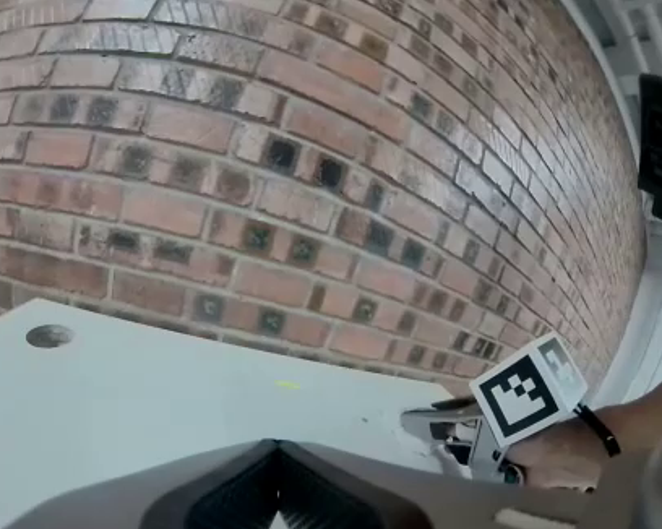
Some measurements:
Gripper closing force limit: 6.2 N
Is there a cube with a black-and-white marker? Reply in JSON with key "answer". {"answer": "yes"}
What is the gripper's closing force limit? The closing force limit is 6.2 N.
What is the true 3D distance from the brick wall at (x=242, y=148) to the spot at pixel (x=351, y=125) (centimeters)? ~16 centimeters
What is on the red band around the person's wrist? The band is black, not red.
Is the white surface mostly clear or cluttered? Mostly clear
